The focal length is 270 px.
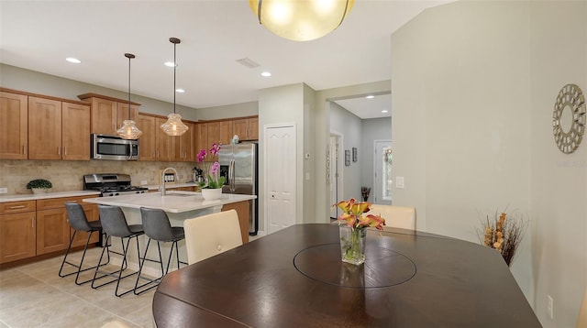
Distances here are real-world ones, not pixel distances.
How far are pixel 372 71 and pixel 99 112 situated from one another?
171 inches

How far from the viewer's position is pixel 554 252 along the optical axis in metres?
1.74

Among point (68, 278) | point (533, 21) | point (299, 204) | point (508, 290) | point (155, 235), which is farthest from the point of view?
point (299, 204)

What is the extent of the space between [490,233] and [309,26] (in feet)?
6.60

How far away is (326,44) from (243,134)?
2.98 metres

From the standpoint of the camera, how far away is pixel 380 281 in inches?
42.7

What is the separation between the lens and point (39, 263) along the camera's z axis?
3.53m

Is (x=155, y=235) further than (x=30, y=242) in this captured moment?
No

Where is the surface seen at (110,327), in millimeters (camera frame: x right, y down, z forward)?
(-436, 390, 641)

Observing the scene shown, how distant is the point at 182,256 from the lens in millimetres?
2936

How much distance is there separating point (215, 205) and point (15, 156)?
9.83 ft

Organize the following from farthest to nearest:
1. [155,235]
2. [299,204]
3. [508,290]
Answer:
[299,204] > [155,235] > [508,290]

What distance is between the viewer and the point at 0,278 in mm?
3061

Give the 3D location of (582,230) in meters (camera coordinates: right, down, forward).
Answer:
(1.54, 0.35, 1.43)

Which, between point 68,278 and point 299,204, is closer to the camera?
point 68,278

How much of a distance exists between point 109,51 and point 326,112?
3.27 m

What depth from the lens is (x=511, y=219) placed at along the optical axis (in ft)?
7.06

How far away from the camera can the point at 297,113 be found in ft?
14.6

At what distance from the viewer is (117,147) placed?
4.61m

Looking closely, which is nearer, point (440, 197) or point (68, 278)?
point (440, 197)

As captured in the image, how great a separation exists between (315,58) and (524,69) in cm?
210

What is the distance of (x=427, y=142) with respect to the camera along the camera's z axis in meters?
2.44

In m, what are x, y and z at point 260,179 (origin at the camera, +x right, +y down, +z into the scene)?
(-0.59, 0.27, 4.87)
